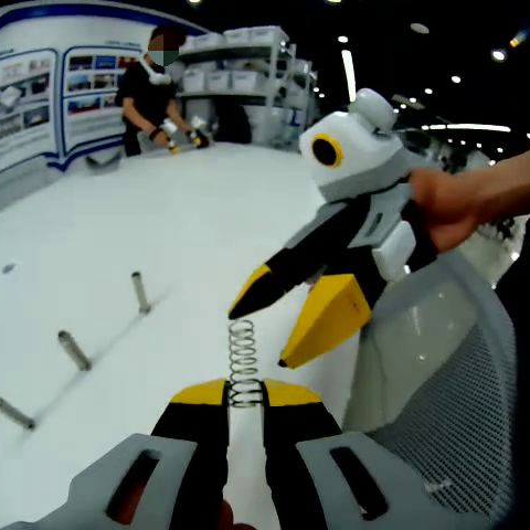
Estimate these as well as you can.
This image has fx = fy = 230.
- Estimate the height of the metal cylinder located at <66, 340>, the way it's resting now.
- approx. 0.057 meters
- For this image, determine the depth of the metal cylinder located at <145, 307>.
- approx. 0.268 meters
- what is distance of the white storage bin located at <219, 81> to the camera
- approx. 1.920 meters
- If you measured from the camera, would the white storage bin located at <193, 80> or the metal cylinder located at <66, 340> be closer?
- the metal cylinder
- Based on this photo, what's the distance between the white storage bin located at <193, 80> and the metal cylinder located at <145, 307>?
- approx. 2.785 meters
